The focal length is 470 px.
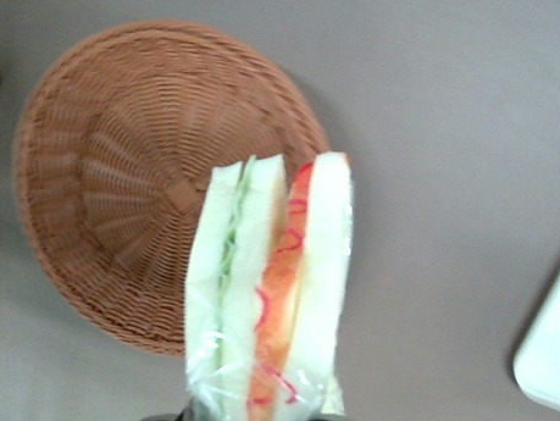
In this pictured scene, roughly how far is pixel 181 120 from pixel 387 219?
0.21 meters

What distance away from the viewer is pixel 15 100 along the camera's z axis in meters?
0.48

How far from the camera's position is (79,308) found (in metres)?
0.46

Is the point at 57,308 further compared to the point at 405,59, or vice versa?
the point at 57,308

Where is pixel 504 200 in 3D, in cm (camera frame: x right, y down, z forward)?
(19.8, -0.9, 40.7)

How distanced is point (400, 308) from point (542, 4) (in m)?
0.28

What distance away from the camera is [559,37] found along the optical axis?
37.2 cm

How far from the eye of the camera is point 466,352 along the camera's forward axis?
1.455ft

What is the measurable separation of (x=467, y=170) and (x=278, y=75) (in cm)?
18.3

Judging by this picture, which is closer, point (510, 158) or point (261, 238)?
point (261, 238)

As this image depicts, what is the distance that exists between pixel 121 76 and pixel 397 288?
0.32 m

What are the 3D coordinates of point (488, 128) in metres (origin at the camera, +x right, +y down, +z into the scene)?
(0.179, -0.070, 0.398)

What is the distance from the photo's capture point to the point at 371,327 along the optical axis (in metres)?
0.46

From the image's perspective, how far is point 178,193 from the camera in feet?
1.52

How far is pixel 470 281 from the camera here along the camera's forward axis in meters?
0.43

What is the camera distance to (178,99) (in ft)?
1.44

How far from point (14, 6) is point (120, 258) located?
253 mm

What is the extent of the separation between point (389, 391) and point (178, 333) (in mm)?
220

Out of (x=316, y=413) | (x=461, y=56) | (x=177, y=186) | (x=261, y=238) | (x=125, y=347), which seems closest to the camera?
(x=316, y=413)

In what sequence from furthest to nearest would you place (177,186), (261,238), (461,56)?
(177,186), (461,56), (261,238)

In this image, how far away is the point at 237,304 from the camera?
0.14 meters

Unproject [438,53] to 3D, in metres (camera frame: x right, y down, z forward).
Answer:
(0.133, -0.131, 0.394)

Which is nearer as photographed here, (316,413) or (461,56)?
(316,413)
